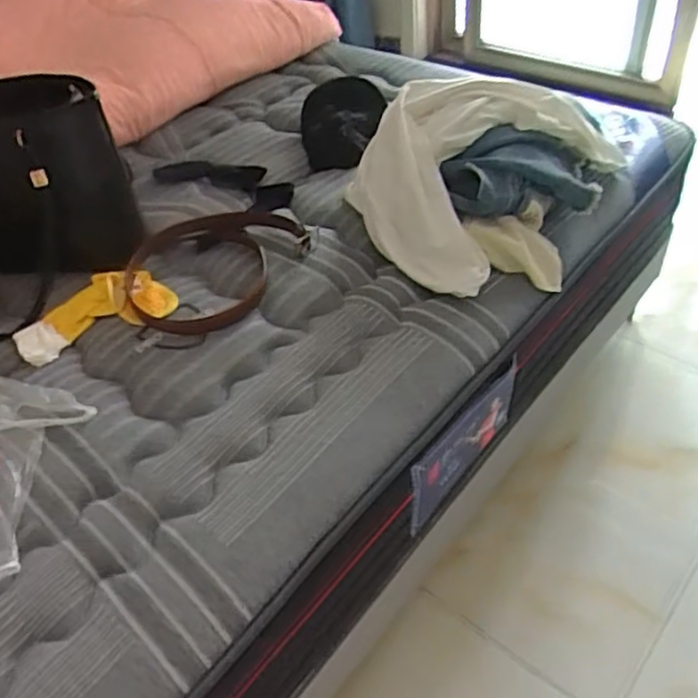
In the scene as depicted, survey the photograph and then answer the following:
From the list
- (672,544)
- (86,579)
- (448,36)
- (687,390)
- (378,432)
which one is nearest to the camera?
(86,579)

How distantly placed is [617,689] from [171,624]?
771 millimetres

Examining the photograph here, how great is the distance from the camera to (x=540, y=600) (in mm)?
1179

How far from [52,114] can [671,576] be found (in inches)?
48.63

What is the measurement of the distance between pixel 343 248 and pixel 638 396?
2.346 ft

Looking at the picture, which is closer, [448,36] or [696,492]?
[696,492]

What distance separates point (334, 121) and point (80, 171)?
466 mm

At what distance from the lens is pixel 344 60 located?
153.7 centimetres

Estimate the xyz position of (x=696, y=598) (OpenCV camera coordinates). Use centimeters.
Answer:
(58.9, 42.3, 116.7)

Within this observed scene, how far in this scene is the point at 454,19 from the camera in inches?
96.24

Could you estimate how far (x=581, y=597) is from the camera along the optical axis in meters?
1.184

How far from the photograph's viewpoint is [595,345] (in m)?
1.430

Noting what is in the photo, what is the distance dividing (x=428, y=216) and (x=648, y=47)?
5.058ft

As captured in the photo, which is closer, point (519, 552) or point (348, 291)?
point (348, 291)

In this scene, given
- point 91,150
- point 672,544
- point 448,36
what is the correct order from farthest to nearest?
point 448,36 > point 672,544 > point 91,150

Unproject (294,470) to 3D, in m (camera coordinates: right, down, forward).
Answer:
(-0.064, 0.141, 0.800)

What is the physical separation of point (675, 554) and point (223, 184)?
1.043 meters

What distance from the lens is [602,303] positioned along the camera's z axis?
3.855 feet

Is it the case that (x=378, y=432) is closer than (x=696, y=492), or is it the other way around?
(x=378, y=432)

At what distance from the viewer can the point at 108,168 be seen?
1002mm

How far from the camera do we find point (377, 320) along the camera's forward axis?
963 millimetres

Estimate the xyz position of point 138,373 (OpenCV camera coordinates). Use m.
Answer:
(-0.288, 0.033, 0.942)

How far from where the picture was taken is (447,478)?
0.939 m
